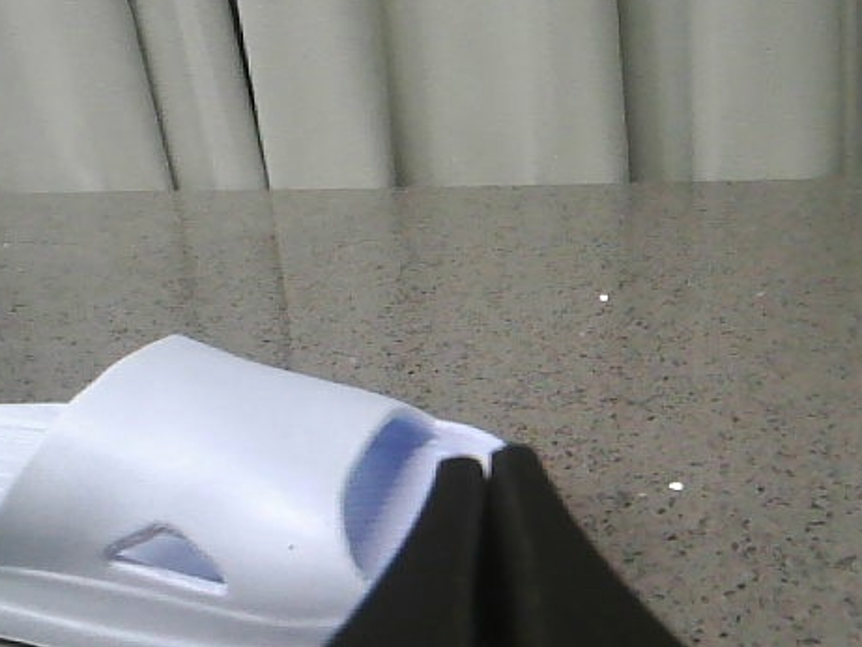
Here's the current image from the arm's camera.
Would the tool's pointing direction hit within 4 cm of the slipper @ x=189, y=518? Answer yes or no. no
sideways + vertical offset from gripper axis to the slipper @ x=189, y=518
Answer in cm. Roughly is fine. left: 7 cm, down: 7 cm
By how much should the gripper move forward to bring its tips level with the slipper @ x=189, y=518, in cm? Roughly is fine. 9 cm
